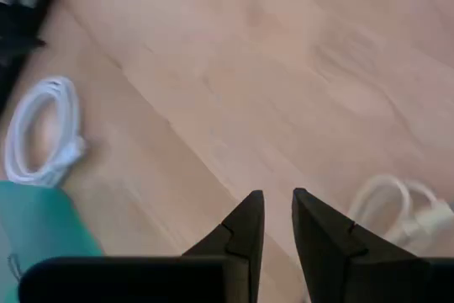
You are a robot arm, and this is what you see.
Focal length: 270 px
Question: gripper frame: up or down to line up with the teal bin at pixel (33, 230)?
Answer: Move down.

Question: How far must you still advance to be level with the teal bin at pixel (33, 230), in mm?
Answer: About 132 mm.

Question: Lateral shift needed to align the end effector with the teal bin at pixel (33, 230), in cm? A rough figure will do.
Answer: From here, 23 cm to the left.

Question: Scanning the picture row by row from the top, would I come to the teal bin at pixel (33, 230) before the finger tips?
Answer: No.

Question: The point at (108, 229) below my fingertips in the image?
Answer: Yes.

